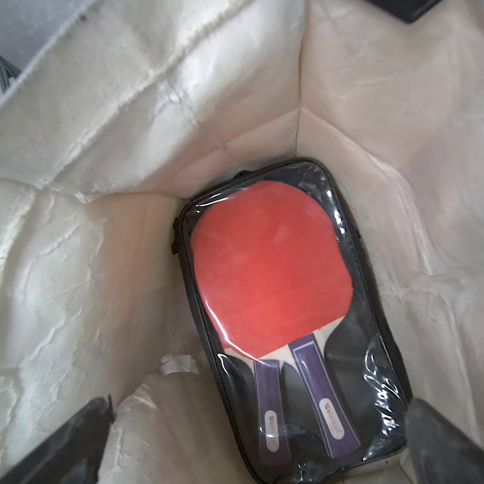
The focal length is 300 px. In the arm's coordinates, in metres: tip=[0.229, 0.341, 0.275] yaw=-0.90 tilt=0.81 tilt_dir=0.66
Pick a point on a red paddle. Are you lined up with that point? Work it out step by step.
Red paddle: pixel (274, 281)
Spot straight below the gripper: (254, 374)
Offset right in the image: about 0.021 m
Offset up in the image: about 0.084 m
Image right, in the arm's axes = (cos(yaw), sin(yaw)) = (cos(-0.90), sin(-0.90)) = (0.622, -0.783)
Image up, in the arm's axes = (-sin(yaw), cos(yaw)) = (0.783, 0.622)
Move = offset right * image right + offset up * image up = 0.021 * (0.622, -0.783) + 0.084 * (0.783, 0.622) = (0.079, 0.036) m
Goal = tip + move = (0.229, 0.341) + (0.079, 0.036) = (0.308, 0.377) m
Length of the move = sqrt(0.079^2 + 0.036^2) = 0.087 m
Lined up (within 0.02 m)? 0.087 >= 0.02, so no
